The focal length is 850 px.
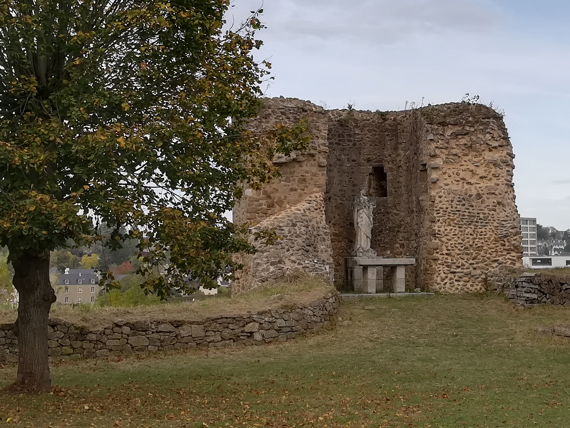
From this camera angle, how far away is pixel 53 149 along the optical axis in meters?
11.7

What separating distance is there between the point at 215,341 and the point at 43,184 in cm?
905

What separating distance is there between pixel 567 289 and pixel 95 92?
17959 mm

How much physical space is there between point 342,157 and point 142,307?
43.2 feet

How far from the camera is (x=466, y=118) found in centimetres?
2928

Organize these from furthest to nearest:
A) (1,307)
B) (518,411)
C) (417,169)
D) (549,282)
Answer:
(417,169) → (549,282) → (1,307) → (518,411)

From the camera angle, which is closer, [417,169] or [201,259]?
[201,259]

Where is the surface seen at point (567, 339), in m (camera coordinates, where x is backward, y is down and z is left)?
(-20.22, 3.10, -6.90)

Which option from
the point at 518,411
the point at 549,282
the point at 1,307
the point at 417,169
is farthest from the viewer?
the point at 417,169

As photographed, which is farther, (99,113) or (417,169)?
(417,169)

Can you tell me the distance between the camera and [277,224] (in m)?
26.2

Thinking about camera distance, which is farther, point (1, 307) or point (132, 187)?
point (1, 307)

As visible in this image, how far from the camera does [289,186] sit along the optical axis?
2842cm

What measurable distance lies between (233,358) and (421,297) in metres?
9.31

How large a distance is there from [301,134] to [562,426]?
21.0 ft

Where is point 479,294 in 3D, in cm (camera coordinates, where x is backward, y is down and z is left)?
(-2738, 266, -638)

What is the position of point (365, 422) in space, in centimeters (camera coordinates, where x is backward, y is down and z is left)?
(-1146, 278, -109)

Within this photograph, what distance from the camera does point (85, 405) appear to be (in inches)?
510

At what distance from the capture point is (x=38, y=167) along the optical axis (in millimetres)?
11295

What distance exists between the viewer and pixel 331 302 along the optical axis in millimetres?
22753

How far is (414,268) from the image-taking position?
2998 centimetres

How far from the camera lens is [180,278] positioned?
13650 millimetres

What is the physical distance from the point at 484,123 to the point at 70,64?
19.8m
